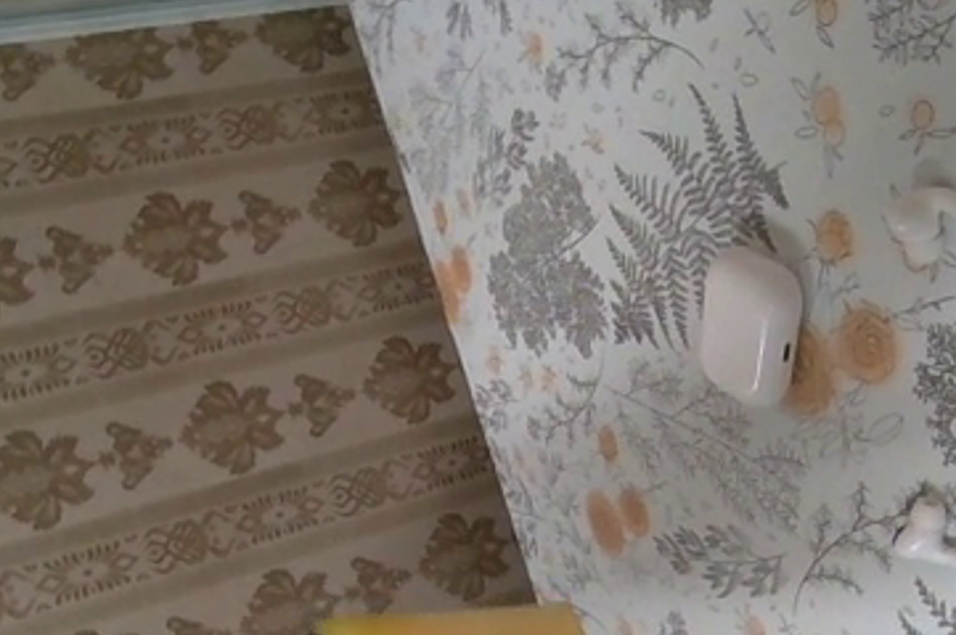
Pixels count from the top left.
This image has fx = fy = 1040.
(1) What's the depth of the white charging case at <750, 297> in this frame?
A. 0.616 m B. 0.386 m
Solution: B.
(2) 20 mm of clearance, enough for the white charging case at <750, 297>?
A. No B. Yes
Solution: A.
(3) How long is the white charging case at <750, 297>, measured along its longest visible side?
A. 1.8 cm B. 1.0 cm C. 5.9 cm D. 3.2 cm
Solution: C.
